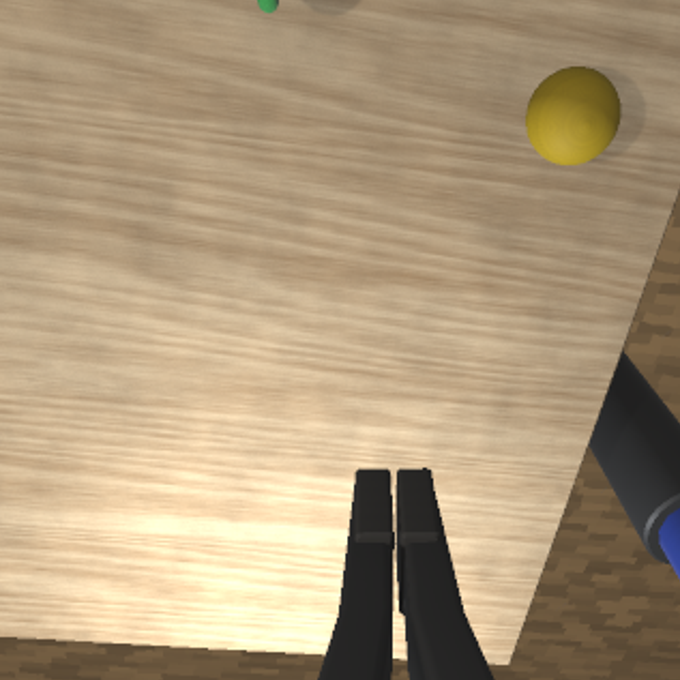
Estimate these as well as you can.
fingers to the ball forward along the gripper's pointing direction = 359 mm
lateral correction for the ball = Right by 119 mm
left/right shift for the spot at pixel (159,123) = Left by 133 mm
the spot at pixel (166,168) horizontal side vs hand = Left
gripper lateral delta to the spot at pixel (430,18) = Right by 37 mm
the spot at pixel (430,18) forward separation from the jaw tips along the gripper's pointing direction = 412 mm
